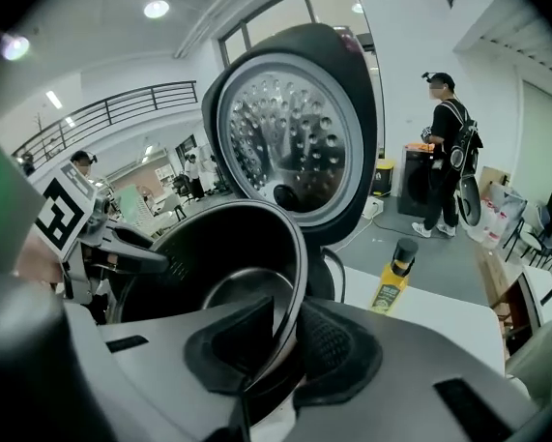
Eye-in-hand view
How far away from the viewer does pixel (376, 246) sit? 1.29 m.
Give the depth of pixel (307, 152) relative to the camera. 0.15 m.
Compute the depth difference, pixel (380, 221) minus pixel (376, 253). 0.33 m.
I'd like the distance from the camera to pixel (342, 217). 0.16 m.
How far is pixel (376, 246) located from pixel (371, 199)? 0.76 m.
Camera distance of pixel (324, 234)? 0.19 m.
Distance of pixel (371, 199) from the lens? 1.74 m.
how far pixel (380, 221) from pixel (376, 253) 0.55 m.
